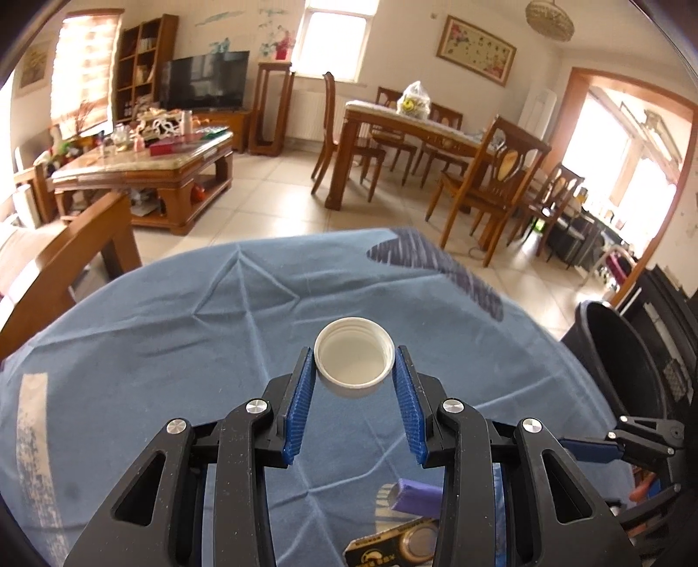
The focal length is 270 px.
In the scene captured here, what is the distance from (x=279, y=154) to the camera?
2.572 meters

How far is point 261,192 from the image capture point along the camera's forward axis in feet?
6.080

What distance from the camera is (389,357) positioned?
4.41 inches

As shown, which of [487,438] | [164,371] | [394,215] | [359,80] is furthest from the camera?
[359,80]

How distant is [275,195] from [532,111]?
296.5 cm

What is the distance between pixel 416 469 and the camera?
0.125m

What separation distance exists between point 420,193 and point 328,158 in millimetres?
1059

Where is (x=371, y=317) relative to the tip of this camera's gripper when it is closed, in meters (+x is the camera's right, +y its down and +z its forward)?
(0.016, -0.016, 0.067)

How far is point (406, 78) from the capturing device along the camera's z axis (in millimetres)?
2283

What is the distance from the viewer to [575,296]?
1.852 m

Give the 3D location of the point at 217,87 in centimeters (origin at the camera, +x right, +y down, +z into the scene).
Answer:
(-149.1, -228.1, 209.4)

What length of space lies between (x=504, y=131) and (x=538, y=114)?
1.987 meters

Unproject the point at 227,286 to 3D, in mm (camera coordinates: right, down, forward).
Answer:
(-92, -4, 188)

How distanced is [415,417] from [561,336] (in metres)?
1.934

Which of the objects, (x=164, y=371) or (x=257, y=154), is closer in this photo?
(x=164, y=371)

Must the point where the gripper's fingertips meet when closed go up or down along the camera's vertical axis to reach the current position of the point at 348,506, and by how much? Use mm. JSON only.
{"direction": "down", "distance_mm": 73}

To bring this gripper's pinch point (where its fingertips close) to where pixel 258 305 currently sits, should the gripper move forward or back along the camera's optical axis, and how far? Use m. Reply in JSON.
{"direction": "forward", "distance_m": 0.052}

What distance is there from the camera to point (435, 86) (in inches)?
90.79

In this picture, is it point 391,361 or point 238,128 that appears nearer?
point 391,361

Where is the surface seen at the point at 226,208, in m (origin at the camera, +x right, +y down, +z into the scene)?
(-0.828, -0.558, 1.605)

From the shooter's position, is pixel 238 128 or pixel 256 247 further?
pixel 238 128

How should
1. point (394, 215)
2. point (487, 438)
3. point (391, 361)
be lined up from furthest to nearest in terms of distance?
point (394, 215), point (391, 361), point (487, 438)

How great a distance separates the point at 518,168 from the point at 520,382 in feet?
5.212

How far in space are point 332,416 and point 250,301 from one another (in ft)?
0.321

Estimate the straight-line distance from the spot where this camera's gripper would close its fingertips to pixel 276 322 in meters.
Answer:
0.070

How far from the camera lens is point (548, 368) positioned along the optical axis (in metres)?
0.188

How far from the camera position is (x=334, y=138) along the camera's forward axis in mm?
1802
